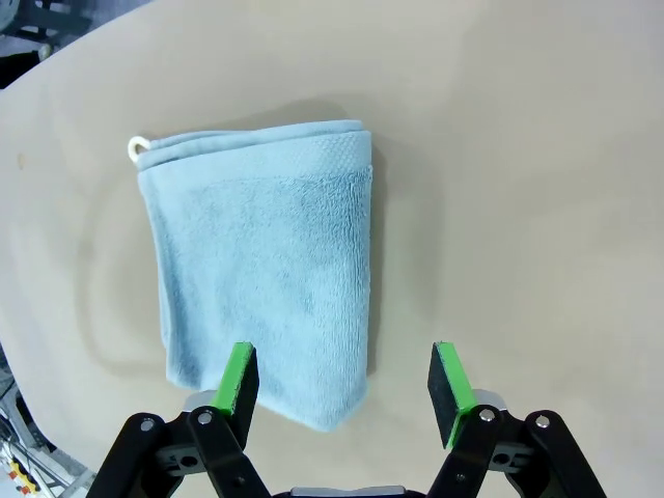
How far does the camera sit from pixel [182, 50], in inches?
Maybe 8.8 in.
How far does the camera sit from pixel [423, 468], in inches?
Maybe 10.3 in.
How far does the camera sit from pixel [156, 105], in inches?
Maybe 9.5 in.
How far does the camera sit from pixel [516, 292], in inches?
Maybe 8.0 in.
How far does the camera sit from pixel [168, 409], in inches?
Maybe 13.1 in.
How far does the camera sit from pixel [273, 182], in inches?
Maybe 8.2 in.
